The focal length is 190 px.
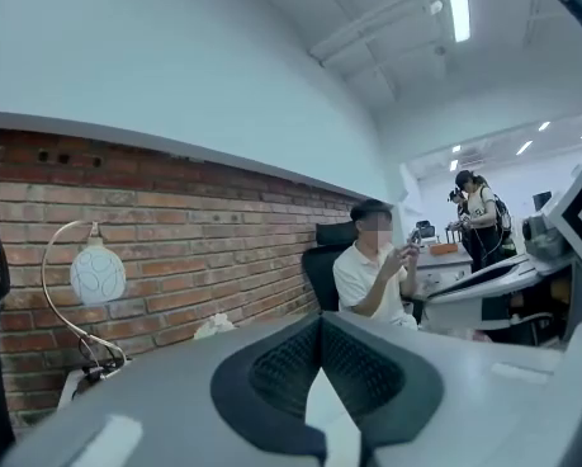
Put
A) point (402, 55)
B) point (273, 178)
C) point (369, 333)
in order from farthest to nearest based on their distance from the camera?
1. point (402, 55)
2. point (273, 178)
3. point (369, 333)

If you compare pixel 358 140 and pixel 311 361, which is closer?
pixel 311 361

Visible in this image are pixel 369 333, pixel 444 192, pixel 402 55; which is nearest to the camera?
pixel 369 333

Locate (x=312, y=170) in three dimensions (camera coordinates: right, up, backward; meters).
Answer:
(0.126, 0.383, -1.115)

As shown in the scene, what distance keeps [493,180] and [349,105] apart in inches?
211.56

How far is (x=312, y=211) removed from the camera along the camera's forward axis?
1.278 m

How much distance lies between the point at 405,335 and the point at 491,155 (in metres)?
6.890

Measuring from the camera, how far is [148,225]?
59.2 centimetres

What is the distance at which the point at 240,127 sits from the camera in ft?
2.471

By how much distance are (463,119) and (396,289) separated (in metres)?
2.917

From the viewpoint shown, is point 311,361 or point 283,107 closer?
point 311,361

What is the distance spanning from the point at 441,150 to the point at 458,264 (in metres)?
2.199

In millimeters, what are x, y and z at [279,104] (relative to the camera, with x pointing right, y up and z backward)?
(-84, 734, -963)

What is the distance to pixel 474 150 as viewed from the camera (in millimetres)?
3508

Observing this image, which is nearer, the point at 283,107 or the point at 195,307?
the point at 195,307

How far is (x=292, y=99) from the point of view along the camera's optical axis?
3.503ft

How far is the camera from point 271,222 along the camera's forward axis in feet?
3.291

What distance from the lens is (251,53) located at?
82.8 centimetres

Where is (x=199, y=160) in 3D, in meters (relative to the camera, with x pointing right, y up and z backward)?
(-0.389, 0.298, -0.745)

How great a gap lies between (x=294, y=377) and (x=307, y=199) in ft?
3.985

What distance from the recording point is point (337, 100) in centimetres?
164.7

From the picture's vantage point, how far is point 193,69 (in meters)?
0.586

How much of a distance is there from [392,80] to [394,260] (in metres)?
3.037
